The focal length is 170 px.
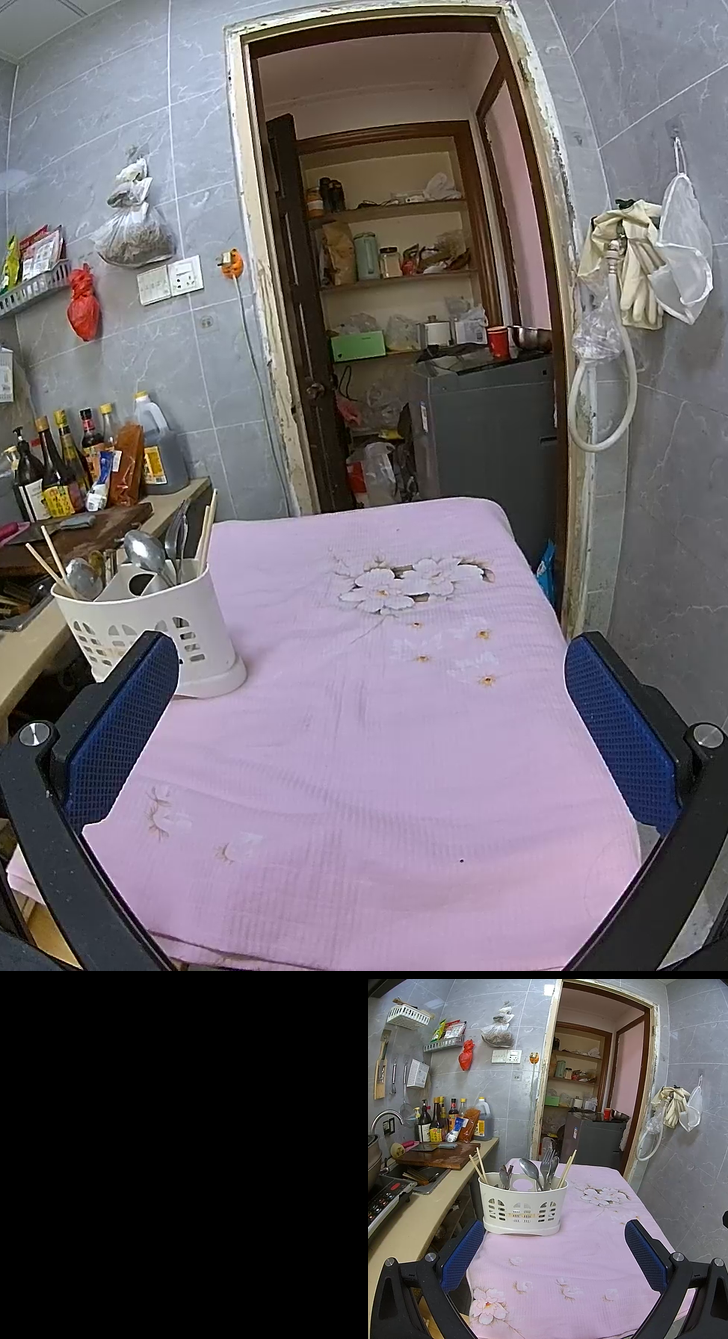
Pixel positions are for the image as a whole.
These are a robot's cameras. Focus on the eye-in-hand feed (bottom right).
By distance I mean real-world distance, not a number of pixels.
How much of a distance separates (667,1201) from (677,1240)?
257 millimetres

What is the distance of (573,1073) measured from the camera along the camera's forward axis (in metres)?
2.083

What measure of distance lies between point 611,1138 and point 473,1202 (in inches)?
50.16

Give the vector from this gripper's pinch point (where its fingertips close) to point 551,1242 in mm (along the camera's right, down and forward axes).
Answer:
(3, 143, 223)

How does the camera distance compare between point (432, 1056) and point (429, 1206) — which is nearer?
point (429, 1206)

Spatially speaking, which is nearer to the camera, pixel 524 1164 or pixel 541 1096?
pixel 524 1164

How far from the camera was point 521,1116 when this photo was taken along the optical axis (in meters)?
0.995

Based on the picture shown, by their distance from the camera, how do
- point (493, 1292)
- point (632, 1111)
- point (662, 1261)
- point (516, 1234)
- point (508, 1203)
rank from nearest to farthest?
point (662, 1261)
point (493, 1292)
point (508, 1203)
point (516, 1234)
point (632, 1111)

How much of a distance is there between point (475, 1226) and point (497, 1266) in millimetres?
240

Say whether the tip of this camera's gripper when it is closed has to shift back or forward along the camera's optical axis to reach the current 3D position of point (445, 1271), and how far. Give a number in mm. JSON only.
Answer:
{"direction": "back", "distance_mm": 72}

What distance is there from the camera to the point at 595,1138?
1.435 metres

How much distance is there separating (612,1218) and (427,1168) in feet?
2.321

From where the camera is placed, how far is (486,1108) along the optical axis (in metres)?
0.892

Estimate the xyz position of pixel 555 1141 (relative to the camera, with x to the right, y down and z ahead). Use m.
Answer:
(0.086, -0.220, 2.097)

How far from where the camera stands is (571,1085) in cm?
219.0

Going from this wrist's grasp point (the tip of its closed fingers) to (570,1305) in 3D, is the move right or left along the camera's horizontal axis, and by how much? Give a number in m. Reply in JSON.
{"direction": "right", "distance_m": 0.030}

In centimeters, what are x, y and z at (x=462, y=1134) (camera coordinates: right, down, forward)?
(-47.3, -14.0, 85.6)

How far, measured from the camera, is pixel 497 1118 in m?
0.985

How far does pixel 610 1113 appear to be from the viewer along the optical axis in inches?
58.93

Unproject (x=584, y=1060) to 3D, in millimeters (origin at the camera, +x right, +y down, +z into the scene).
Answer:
(497, -1392, 2053)

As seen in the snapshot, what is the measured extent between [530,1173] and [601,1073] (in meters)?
2.153

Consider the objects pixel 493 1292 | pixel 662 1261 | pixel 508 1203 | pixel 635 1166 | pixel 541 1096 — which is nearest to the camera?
pixel 662 1261

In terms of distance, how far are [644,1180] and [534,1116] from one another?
0.914 meters

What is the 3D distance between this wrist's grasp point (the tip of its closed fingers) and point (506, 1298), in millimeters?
210

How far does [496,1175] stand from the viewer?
0.367 m

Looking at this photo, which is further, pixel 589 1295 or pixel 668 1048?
pixel 668 1048

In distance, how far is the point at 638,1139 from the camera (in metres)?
1.080
